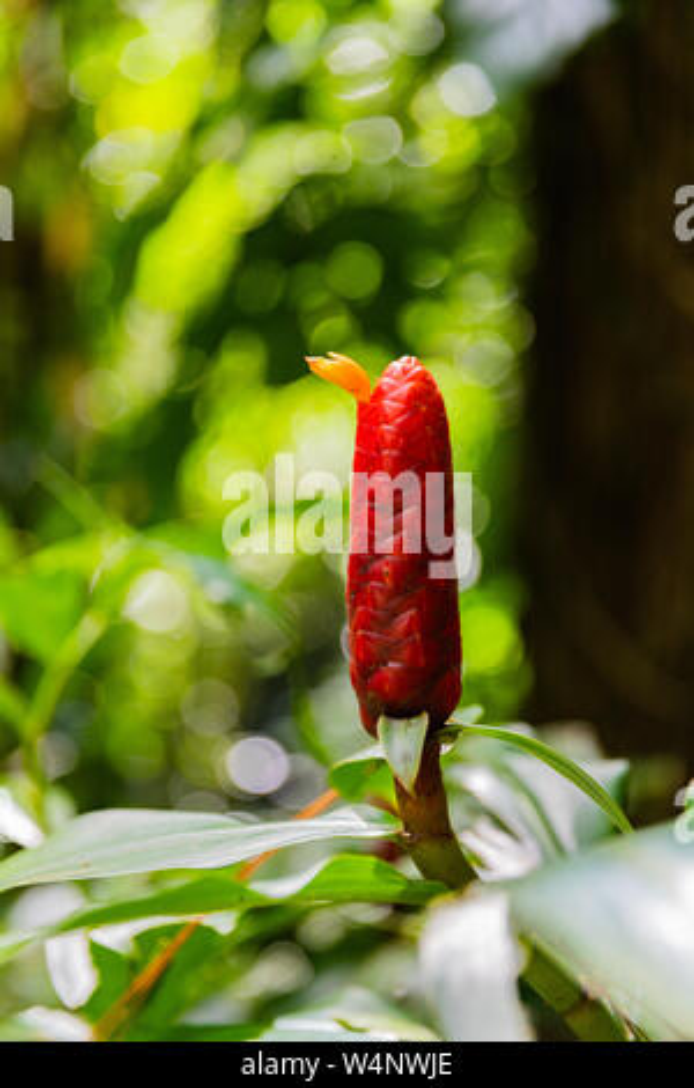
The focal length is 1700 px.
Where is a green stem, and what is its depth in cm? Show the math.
Position in the image: (431, 822)
Endpoints: (426, 739), (449, 887)
Size in the image = √((449 − 426)² + (887 − 739)²) = 150 px
Physical size ≈ 4.2 cm
Distance = focal length × physical size / size in the image = 1700 × 4.2 / 150 = 47.6 cm
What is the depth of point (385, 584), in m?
0.47
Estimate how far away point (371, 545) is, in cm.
47.1
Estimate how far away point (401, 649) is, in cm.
46.7
